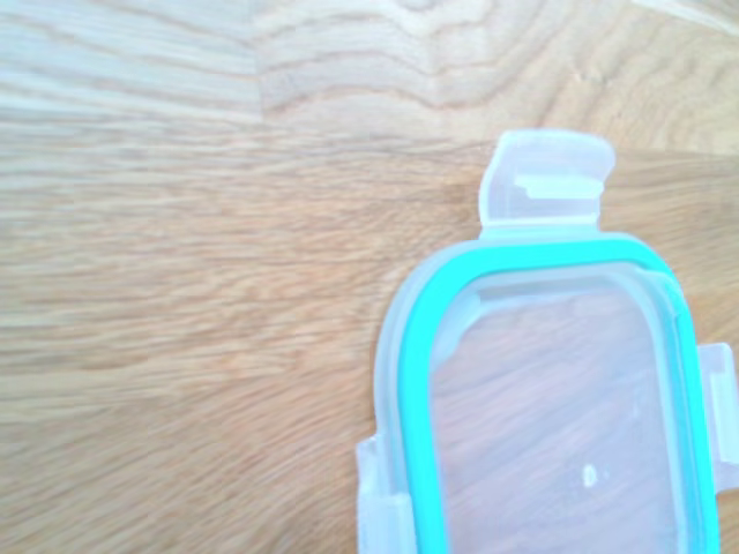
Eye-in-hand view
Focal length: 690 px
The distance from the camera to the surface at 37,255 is 0.113 metres.
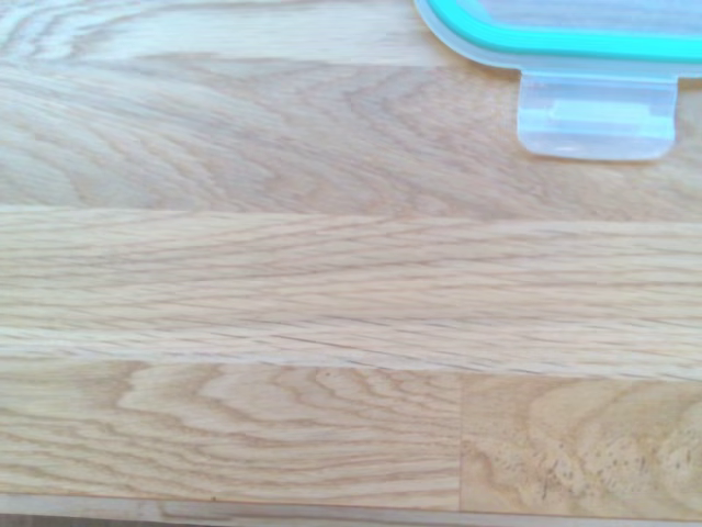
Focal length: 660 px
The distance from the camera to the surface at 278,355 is 0.215 metres.
